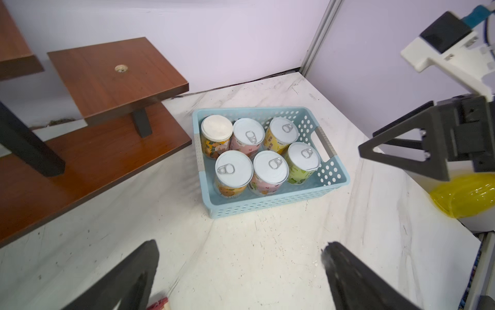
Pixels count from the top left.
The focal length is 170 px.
The side of the gripper that the light blue basket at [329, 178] is on is the right.
The fingertips would draw level with the light blue basket after a forward move of 267 mm.
